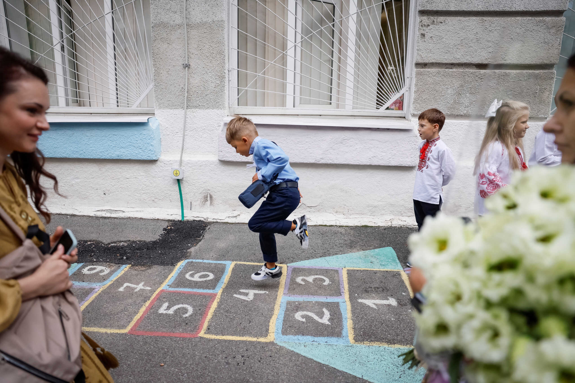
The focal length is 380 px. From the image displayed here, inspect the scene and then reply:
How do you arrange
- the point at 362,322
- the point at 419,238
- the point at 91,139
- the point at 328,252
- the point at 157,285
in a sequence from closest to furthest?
the point at 419,238 < the point at 362,322 < the point at 157,285 < the point at 328,252 < the point at 91,139

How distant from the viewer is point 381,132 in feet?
15.9

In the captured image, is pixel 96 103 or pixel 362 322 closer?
pixel 362 322

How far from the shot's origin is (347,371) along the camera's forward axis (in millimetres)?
2375

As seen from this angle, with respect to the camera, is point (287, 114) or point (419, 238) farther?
point (287, 114)

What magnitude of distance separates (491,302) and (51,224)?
215 inches

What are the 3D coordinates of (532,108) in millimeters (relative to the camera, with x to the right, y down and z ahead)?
(787, -267, 1212)

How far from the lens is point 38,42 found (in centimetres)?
556

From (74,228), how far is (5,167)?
393 cm

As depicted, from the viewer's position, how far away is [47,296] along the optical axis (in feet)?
4.14

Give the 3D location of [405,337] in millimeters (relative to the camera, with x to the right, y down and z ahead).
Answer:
(855, 1057, 2729)

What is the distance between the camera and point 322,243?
4.43 m

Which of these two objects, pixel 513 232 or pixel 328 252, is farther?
pixel 328 252

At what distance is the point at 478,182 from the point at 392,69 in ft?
13.6

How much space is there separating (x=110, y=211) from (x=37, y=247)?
4.30 m

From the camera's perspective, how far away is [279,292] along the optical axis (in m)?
3.36

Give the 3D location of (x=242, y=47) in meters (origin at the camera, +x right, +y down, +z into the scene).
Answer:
(-0.62, -2.00, 5.25)

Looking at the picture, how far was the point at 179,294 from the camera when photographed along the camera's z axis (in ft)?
10.8

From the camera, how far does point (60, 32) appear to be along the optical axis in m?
5.41

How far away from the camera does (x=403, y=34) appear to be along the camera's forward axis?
4.89 metres

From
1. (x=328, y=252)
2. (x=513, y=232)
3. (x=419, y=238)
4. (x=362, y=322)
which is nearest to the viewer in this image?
(x=513, y=232)

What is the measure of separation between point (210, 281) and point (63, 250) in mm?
2260

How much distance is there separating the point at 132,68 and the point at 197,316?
3.91m
